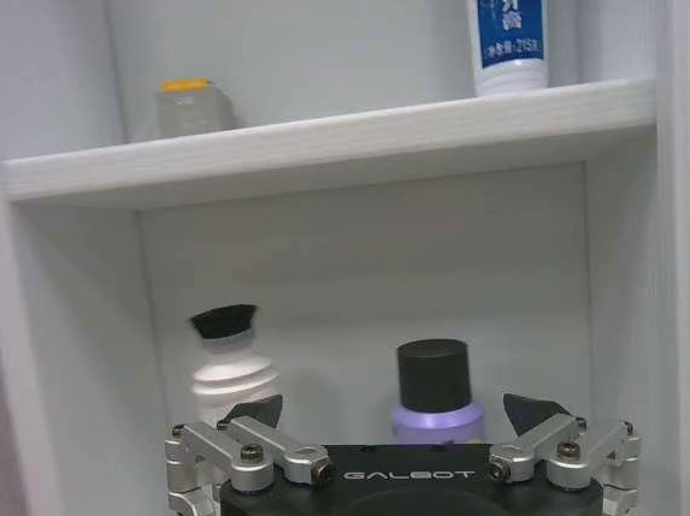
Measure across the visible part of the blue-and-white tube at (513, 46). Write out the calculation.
Real span: about 3.2 cm
Opposite edges: (474, 48), (545, 45)
Span in pixels = sqrt((545 - 474)^2 + (48 - 45)^2) = 71 px
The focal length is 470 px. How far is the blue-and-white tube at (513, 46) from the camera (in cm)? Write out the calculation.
Distance from the camera = focal length * real span / span in pixels = 470 * 3.2 / 71 = 21.2 cm
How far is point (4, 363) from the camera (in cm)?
19.6
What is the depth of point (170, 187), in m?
0.206
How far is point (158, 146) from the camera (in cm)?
18.9
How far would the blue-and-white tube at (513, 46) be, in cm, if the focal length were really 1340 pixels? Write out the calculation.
Distance from the camera = focal length * real span / span in pixels = 1340 * 3.2 / 71 = 60.4 cm
